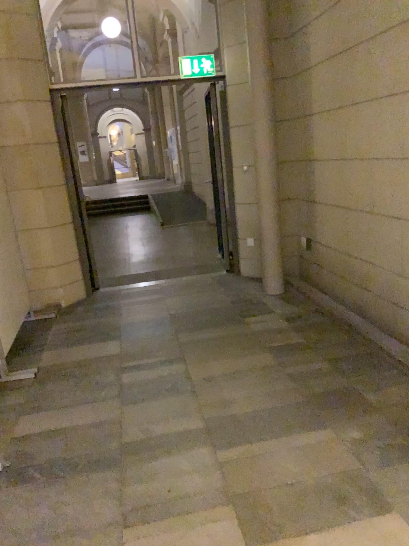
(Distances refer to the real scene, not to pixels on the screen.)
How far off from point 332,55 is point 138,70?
2081mm

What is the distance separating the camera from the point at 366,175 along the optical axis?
3410mm

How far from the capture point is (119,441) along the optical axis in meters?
2.34

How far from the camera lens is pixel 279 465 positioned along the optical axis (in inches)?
81.1

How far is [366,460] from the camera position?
2.03 m

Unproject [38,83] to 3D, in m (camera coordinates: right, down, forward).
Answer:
(-1.58, -1.75, 4.34)

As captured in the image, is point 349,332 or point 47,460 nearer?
point 47,460

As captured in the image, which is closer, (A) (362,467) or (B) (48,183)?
(A) (362,467)

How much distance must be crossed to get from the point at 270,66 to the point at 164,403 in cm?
365

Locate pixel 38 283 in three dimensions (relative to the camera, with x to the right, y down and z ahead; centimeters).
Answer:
(-165, 17, 455)

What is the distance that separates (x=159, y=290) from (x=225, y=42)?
105 inches

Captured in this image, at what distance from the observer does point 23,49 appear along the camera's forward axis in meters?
4.21

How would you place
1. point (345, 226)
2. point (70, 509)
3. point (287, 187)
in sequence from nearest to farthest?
1. point (70, 509)
2. point (345, 226)
3. point (287, 187)

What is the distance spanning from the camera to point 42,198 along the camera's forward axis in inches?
177

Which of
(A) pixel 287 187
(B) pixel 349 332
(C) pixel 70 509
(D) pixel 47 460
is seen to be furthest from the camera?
(A) pixel 287 187

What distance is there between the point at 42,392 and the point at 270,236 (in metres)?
2.45

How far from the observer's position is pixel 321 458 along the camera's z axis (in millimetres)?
2078

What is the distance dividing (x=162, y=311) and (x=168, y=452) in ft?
6.88

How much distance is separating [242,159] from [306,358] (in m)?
2.49

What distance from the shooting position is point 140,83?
15.6ft

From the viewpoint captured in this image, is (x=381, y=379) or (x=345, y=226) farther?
(x=345, y=226)

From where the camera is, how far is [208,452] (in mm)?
2188

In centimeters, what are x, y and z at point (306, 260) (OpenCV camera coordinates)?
(108, -7, 474)
